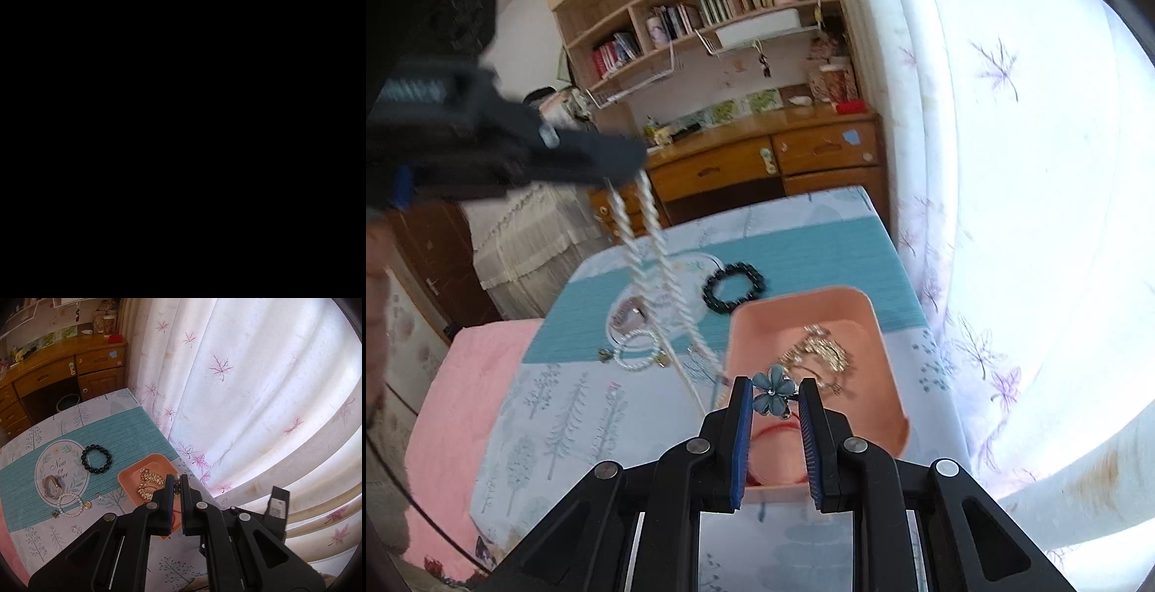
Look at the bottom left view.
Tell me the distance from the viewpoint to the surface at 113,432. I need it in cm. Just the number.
39
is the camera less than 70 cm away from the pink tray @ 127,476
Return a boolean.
True
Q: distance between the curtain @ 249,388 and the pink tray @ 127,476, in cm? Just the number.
38
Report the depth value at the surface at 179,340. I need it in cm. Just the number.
39
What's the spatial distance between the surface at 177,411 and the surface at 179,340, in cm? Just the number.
26
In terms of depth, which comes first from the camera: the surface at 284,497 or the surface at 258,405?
surface at 284,497
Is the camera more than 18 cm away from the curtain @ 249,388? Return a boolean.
True
